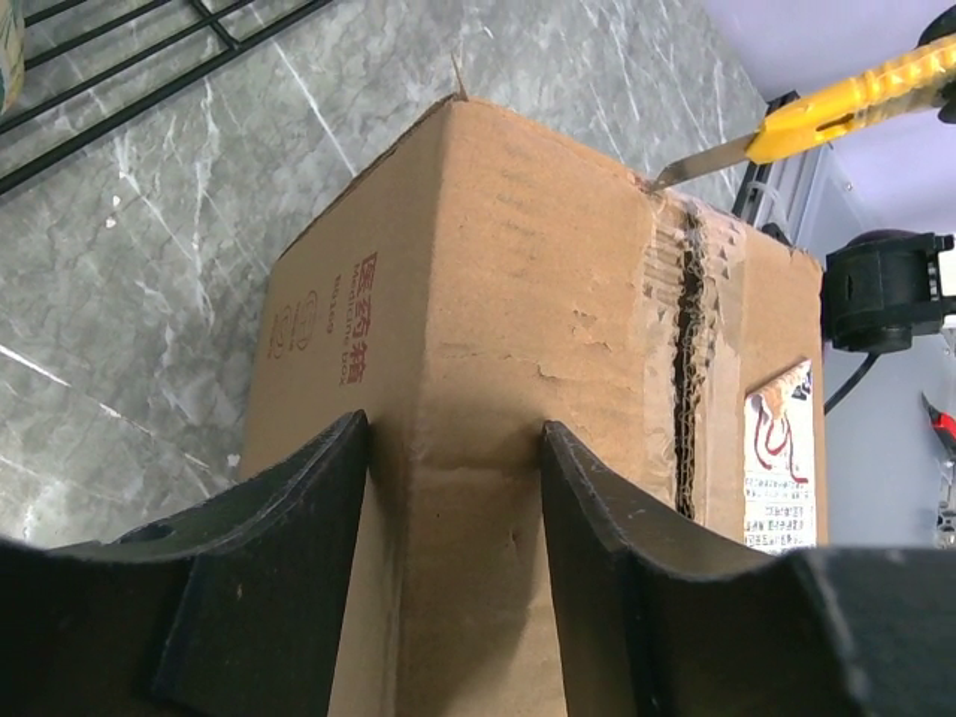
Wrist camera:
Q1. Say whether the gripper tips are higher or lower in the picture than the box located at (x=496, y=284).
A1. Lower.

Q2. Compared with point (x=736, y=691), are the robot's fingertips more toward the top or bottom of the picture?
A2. Top.

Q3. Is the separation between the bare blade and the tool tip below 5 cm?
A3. Nope.

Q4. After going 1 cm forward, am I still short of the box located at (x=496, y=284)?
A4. Yep.

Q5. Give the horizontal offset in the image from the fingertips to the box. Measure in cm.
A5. Right by 1.1 cm.

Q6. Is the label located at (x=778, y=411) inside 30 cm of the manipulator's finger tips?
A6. Yep.

